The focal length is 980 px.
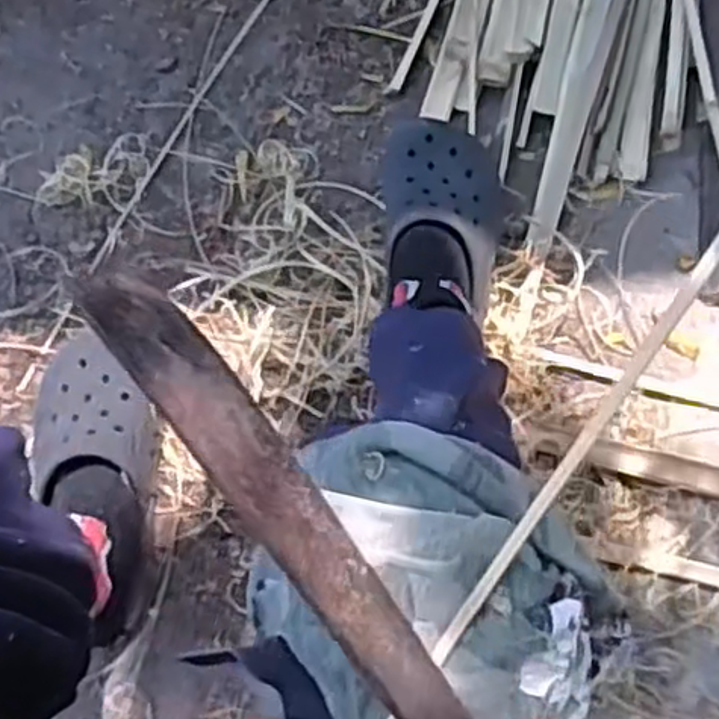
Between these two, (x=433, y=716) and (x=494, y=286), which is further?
(x=494, y=286)

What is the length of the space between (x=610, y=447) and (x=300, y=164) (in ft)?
1.504

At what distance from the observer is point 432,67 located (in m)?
1.116

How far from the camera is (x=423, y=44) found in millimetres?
1130

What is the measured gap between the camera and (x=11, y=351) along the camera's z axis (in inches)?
40.31

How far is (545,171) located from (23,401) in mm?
592

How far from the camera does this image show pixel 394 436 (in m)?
0.439

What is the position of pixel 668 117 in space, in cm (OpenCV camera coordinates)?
(34.1, -26.7, 105.7)

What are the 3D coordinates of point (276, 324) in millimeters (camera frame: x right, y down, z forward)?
(-82, -36, 978)

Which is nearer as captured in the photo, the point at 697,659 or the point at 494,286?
the point at 697,659

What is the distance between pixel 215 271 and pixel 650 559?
0.507 meters

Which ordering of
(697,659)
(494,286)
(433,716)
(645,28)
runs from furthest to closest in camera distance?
(645,28)
(494,286)
(697,659)
(433,716)

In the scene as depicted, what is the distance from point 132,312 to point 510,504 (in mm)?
191

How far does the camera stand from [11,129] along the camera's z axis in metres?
1.121

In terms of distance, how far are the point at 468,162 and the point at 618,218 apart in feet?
0.605

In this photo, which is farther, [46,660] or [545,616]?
[46,660]

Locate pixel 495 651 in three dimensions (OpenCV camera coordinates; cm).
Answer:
(5.8, 12.4, 42.3)

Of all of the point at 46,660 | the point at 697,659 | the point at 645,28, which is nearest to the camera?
the point at 46,660

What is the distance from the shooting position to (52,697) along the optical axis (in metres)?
0.513

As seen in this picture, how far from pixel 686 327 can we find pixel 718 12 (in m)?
0.379

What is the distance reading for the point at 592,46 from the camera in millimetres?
1082

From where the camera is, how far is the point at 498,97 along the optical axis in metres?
1.093

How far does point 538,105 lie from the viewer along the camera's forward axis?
1.083 m
